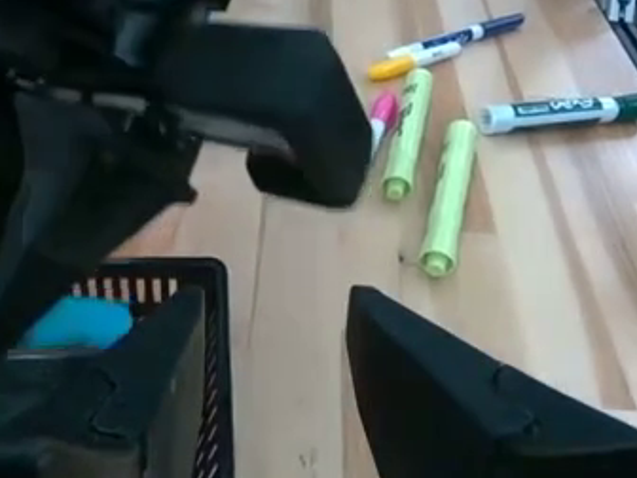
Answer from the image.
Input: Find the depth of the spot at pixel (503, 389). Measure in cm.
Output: 7.3 centimeters
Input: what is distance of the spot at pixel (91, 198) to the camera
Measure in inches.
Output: 6.4 inches
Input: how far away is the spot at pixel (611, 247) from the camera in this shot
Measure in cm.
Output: 36.8 centimeters
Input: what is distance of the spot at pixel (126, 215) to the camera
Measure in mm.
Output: 177 millimeters
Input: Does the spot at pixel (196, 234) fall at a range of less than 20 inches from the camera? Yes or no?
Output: yes
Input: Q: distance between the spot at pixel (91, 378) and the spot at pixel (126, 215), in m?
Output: 0.115 meters
